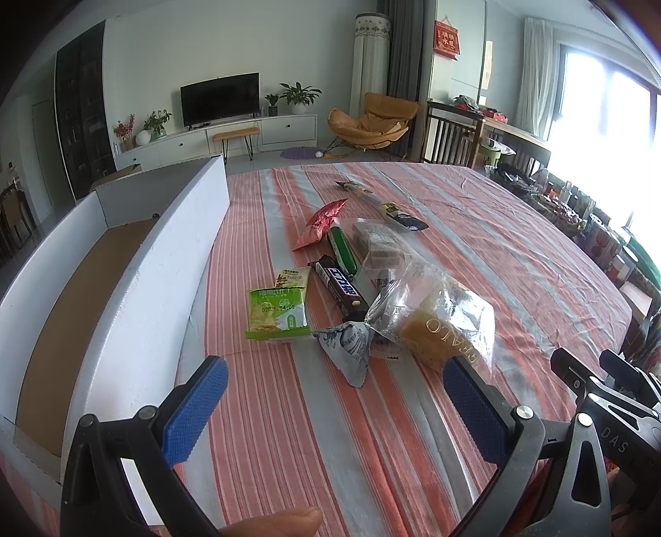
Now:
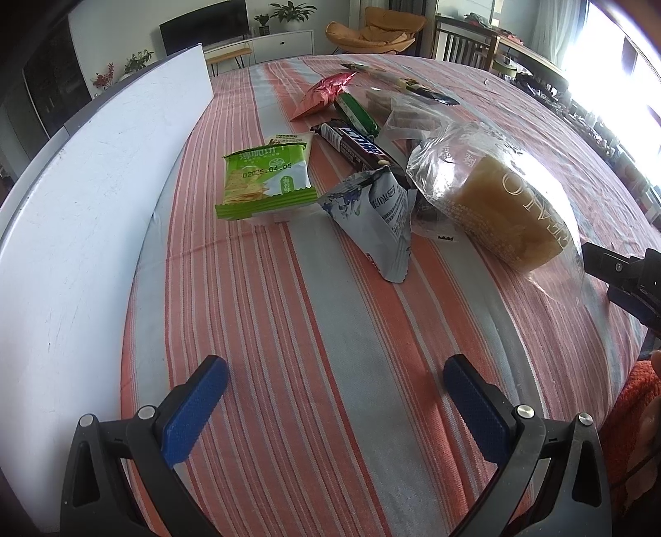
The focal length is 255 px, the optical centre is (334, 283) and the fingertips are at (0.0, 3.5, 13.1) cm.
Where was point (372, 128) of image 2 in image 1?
[352, 268]
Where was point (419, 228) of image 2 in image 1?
[376, 350]
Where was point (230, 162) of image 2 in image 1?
[252, 297]
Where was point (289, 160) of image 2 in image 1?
[293, 302]
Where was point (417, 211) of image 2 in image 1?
[376, 338]
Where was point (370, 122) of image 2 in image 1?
[351, 262]
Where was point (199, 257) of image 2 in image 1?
[230, 360]
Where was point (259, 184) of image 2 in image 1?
[273, 319]
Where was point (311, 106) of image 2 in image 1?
[309, 242]
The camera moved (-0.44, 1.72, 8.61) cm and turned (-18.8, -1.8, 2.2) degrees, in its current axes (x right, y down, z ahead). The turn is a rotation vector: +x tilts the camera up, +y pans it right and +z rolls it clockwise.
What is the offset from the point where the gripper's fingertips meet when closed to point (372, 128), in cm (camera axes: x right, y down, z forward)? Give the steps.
Match in image 1: (352, 268)
Lens distortion: too large to triangulate
Estimated depth ~ 17.5 cm
Right of the camera ~ 3.1 cm
Down from the camera ~ -12.5 cm
Offset = (right, down, depth) - fingertips = (3.1, -12.5, 17.5) - (0.0, 3.5, 13.1) = (3.1, -16.0, 4.4) cm
Between the fingers? no
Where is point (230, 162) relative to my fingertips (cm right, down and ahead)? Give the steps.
Match in image 1: (252, 297)
Lens distortion: too large to triangulate
Estimated depth ~ 14.0 cm
Right of the camera ~ -6.7 cm
Down from the camera ~ -7.7 cm
Offset = (right, down, depth) - fingertips = (-6.7, -7.7, 14.0) - (0.0, 3.5, 13.1) = (-6.7, -11.2, 0.9) cm
Between the fingers? no
